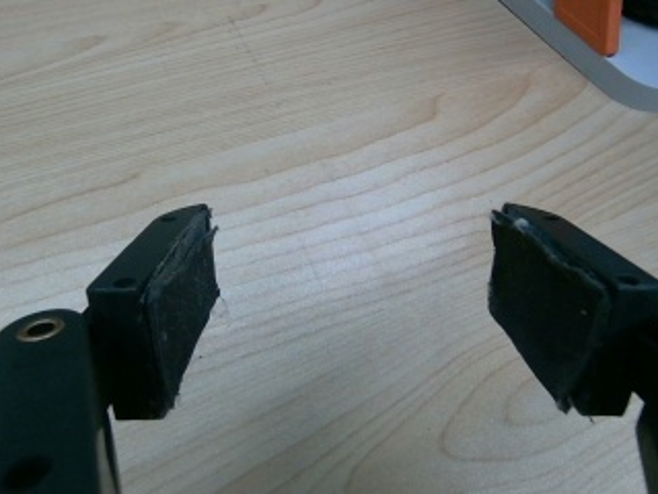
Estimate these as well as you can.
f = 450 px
What is the true 3D distance from pixel x=352, y=50 to pixel x=611, y=245, in mm? Just the number.

145

Going by depth from the camera, is pixel x=644, y=122 the nearer one relative to pixel x=556, y=422?

no

Compute the depth of pixel x=611, y=245 in camera coordinates. Report lengths in mm. Just the number.

165

Please determine whether pixel x=389, y=153 is closer to the camera than pixel x=297, y=295.

no

Can you tell how far pixel x=194, y=62 is from the camera, in mm? Just the number.

209

Could you estimate how far pixel x=352, y=50 is from the camera, in mm? Just the number.

220

